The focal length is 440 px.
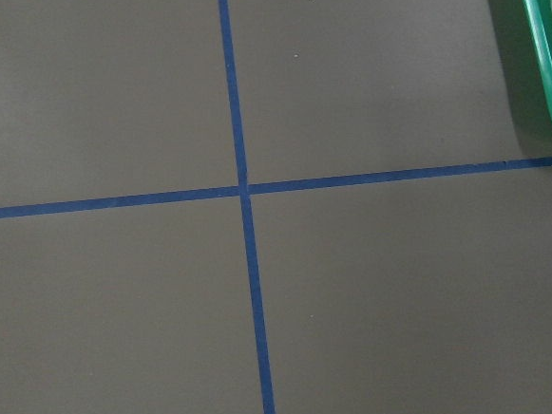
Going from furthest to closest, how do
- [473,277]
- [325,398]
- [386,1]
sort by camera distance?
1. [386,1]
2. [473,277]
3. [325,398]

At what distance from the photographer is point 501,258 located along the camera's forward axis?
0.425 metres

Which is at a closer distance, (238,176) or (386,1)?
(238,176)

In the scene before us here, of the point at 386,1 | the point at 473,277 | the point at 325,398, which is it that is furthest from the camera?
the point at 386,1

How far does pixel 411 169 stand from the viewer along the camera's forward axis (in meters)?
0.437

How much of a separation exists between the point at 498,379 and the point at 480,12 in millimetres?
374

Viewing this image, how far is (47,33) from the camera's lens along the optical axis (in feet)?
1.420

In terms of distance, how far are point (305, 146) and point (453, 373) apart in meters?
0.248

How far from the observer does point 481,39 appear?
471 mm

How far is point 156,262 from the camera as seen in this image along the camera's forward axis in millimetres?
399

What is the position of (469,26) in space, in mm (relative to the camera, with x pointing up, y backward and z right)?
(194, -473, 207)

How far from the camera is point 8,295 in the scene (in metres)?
0.383

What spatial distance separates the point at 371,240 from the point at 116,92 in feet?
0.934

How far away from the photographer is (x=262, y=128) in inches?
17.02

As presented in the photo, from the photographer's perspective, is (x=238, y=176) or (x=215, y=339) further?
(x=238, y=176)

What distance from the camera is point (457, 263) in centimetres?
42.1

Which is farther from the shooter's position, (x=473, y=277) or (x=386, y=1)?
(x=386, y=1)

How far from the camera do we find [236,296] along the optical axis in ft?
1.311

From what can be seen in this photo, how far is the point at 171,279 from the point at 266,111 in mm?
185

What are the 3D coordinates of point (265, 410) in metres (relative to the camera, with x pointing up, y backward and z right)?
(-0.176, -0.383, -0.009)

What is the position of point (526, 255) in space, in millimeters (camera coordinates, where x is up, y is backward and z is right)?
(-47, -427, 241)

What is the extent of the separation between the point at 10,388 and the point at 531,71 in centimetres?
58.4

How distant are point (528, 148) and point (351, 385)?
0.967ft
